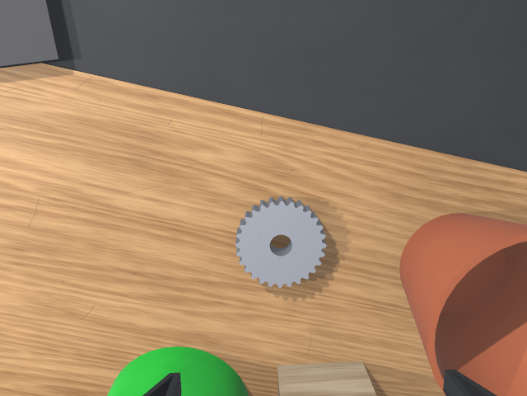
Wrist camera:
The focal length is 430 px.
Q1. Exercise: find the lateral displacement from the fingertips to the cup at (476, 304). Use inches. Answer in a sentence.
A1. For the fingers to line up with the cup at (476, 304), the hand should shift 4.4in to the right.

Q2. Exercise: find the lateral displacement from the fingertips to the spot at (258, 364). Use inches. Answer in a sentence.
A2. For the fingers to line up with the spot at (258, 364), the hand should shift 0.7in to the left.

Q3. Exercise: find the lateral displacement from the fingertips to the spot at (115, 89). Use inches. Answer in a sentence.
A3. For the fingers to line up with the spot at (115, 89), the hand should shift 3.6in to the left.

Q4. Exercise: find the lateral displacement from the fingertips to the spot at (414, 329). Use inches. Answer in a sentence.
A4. For the fingers to line up with the spot at (414, 329), the hand should shift 3.1in to the right.

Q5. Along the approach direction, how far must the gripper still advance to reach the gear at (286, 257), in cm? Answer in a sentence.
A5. Ignoring sideways offset, the gear at (286, 257) is ahead of the fingertips along the approach axis by 12.4cm.

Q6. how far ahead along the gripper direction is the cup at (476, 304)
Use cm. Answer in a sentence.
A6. Only counting the approach direction, the cup at (476, 304) is forward of the fingertip plane by 13.6cm.

